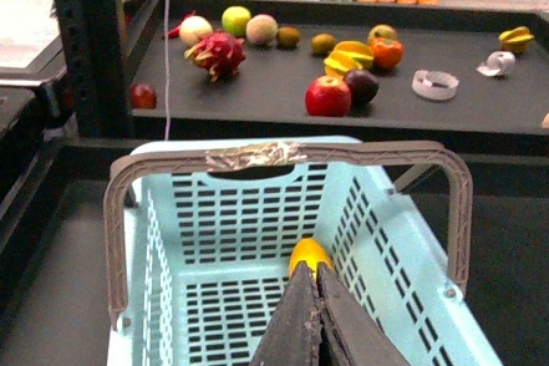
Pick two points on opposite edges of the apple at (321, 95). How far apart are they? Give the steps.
Actual span ≈ 9.6 cm
Opposite edges: (305, 95), (351, 95)
Span in pixels = 351 − 305 = 46 px
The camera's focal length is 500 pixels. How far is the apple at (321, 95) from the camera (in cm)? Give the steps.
Distance = focal length × actual span ÷ span in pixels = 500 × 9.6 ÷ 46 = 104.3 cm
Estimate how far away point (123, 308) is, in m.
0.380
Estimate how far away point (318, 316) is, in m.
0.083
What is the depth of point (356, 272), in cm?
59.9
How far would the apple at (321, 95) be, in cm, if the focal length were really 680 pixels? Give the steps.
Distance = focal length × actual span ÷ span in pixels = 680 × 9.6 ÷ 46 = 141.9 cm
